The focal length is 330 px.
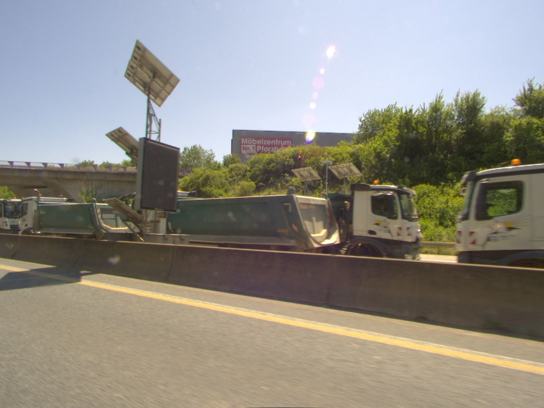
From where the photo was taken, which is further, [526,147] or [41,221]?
[526,147]

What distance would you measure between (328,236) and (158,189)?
5765 millimetres

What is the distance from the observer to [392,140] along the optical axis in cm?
3904

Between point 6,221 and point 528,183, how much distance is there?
26242 millimetres

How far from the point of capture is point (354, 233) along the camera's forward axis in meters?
11.7

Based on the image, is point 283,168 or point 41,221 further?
point 283,168

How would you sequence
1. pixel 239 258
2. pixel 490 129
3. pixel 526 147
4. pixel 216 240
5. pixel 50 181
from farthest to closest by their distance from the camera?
pixel 50 181 → pixel 490 129 → pixel 526 147 → pixel 216 240 → pixel 239 258

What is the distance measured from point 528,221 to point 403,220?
13.8 feet

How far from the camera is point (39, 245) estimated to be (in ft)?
37.6

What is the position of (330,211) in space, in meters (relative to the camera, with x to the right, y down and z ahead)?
(2.10, 0.27, 11.82)

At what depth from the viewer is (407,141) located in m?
34.2

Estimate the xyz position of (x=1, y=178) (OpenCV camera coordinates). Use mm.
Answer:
(-43876, -3988, 55519)

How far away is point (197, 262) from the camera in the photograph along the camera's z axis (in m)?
7.49

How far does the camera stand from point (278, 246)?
10.7m

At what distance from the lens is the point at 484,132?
30.4 metres

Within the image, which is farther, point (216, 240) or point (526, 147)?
point (526, 147)

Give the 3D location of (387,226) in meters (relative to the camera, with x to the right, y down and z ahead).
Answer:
(3.91, 0.73, 11.17)

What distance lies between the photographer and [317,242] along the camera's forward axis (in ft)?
32.9

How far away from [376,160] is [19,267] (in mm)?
31687

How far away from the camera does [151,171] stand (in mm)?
10155

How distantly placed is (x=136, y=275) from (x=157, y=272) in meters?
0.73

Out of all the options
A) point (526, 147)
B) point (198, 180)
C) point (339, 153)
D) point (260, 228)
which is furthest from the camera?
point (198, 180)

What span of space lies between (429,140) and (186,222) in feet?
96.8
